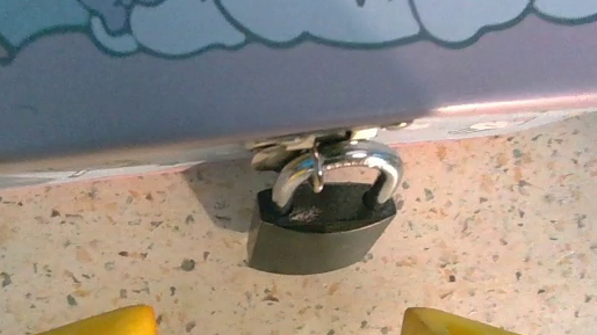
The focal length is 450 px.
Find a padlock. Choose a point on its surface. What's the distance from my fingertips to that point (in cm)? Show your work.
Where the fingertips would meet: pixel (277, 332), depth ≈ 9.3 cm
Padlock: pixel (314, 225), depth ≈ 9.7 cm
Forward = object depth − fingertip depth = 9.7 − 9.3 = 0.4 cm
Right of the fingertips ≈ 0.8 cm
Down from the fingertips ≈ -2.2 cm
Straight-line distance = √(forward² + right² + down²) = √(0.4² + 0.8² + (-2.2)²) = 2.4 cm
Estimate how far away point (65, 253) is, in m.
0.117
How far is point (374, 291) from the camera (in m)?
0.129
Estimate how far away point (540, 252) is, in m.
0.139
